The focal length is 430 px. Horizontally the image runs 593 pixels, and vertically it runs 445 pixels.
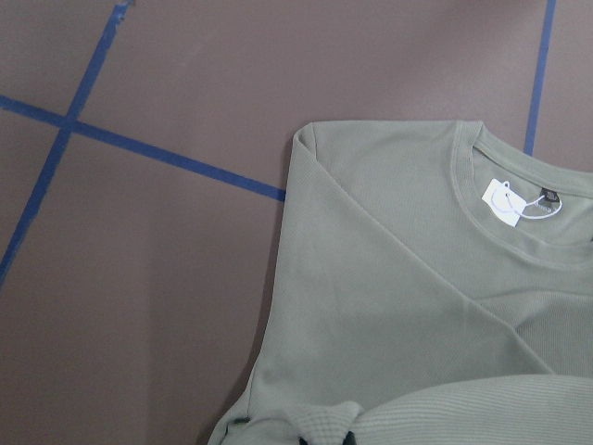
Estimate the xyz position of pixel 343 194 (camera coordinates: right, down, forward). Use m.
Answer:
(0.040, -0.027, 0.375)

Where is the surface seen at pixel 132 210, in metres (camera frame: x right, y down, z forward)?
(-0.129, -0.011, 0.339)

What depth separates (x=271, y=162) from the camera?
0.37 m

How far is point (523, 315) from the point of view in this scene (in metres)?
0.38

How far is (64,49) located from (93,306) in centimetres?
20.9

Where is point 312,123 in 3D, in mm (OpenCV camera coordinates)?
(14, -89, 381)

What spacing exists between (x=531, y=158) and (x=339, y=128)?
19.4cm

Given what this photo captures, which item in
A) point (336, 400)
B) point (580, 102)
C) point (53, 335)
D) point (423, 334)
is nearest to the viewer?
point (53, 335)

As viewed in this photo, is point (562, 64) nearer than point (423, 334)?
No

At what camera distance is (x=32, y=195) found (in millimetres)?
326

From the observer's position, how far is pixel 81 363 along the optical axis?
0.31 meters

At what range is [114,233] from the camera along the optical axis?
0.33m

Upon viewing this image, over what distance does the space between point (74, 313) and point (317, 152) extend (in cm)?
23.1

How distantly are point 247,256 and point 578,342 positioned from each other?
31.0cm

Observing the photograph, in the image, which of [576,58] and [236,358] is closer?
[236,358]

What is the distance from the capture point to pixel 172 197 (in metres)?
0.35

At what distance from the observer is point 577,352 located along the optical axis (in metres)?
0.39

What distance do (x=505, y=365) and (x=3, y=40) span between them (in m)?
0.49

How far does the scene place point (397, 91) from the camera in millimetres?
404

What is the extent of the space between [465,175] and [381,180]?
0.275 feet

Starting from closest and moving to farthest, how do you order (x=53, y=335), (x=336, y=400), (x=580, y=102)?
(x=53, y=335), (x=336, y=400), (x=580, y=102)

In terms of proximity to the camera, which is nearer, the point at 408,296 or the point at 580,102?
the point at 408,296

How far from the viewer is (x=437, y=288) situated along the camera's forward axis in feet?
1.24
